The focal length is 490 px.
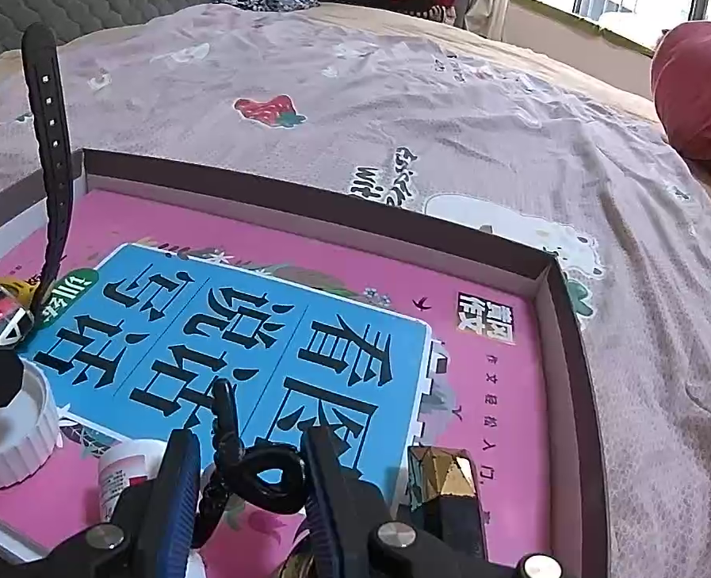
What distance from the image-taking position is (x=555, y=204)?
40.9 cm

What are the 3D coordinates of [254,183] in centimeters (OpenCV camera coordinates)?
(-5.6, -6.1, 27.1)

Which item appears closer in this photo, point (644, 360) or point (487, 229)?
point (644, 360)

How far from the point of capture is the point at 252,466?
0.10 meters

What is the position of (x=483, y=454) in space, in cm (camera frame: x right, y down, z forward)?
(5.1, 6.1, 17.4)

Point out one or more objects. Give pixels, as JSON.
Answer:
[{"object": "black looped clip", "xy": [257, 472]}]

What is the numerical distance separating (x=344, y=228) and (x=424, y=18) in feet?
5.76

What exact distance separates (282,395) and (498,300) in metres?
0.14

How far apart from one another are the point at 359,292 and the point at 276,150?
19.8 cm

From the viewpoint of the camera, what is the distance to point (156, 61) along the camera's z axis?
54.3cm

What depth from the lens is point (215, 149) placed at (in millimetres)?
375

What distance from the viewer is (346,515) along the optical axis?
3.34 inches

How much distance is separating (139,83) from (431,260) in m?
0.41

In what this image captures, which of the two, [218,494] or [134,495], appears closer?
[134,495]

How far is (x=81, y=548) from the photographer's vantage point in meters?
0.06

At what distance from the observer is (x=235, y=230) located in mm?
271

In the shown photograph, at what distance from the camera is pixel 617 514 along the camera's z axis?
163mm

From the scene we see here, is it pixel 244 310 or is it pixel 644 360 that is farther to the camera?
pixel 644 360
